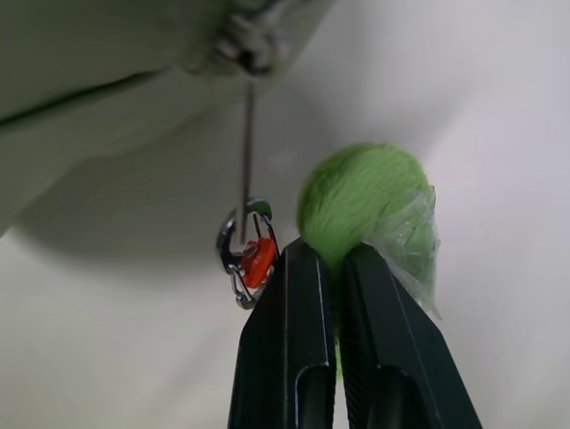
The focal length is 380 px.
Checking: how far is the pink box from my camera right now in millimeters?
This photo doesn't show any pink box.

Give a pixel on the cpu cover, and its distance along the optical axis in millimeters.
No cpu cover in view, so I can't say.

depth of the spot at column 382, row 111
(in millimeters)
The spot at column 382, row 111 lies at roughly 164 mm from the camera.

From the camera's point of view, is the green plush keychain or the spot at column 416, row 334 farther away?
Looking at the spot at column 416, row 334 and the green plush keychain, the one further back is the green plush keychain.

